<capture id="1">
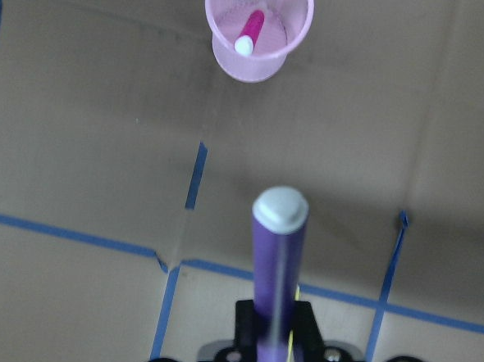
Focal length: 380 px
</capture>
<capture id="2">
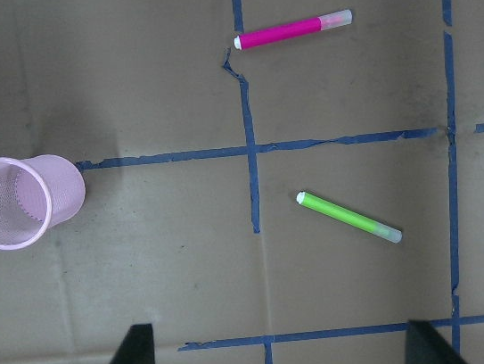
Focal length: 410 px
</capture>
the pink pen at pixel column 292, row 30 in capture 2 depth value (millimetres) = 460
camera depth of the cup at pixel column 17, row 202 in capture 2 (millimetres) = 486
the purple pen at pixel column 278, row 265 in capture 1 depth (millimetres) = 116
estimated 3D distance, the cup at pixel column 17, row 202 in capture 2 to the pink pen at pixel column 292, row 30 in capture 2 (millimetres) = 374
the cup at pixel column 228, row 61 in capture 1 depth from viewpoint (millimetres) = 358
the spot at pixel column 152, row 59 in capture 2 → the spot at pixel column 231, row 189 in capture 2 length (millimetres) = 177
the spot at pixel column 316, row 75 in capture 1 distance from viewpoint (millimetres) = 431
